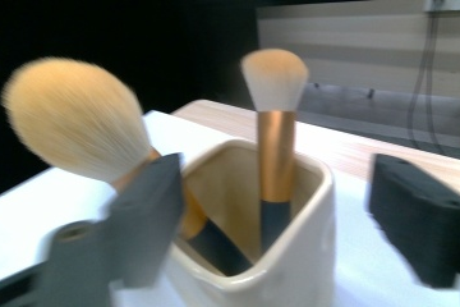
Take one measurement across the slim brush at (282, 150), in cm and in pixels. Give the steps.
Actual size ≈ 8.0 cm
Endpoints: (272, 49), (289, 208)
Apparent size = √((289 − 272)² + (208 − 49)²) = 160 px
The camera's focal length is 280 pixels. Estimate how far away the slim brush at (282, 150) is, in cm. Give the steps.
Depth = focal length × actual size ÷ apparent size = 280 × 8.0 ÷ 160 = 14.0 cm
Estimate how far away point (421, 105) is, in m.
1.349
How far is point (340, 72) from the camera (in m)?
1.383
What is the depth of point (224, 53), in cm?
114.3
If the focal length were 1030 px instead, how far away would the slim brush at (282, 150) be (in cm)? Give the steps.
Depth = focal length × actual size ÷ apparent size = 1030 × 8.0 ÷ 160 = 51.5 cm
